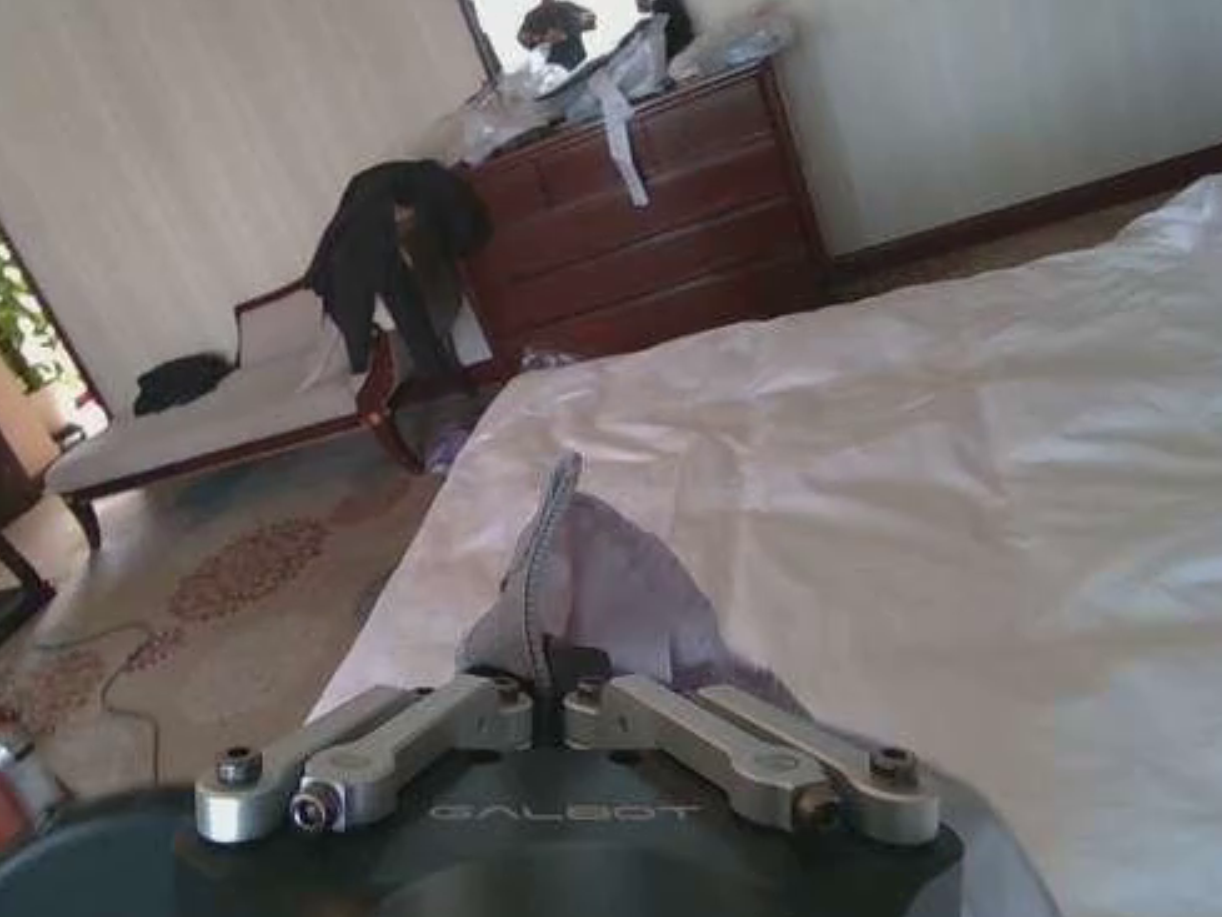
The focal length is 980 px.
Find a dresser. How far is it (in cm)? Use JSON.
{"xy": [591, 276], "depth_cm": 325.5}
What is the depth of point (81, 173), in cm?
417.9
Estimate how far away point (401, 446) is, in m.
3.430
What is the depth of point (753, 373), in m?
1.517
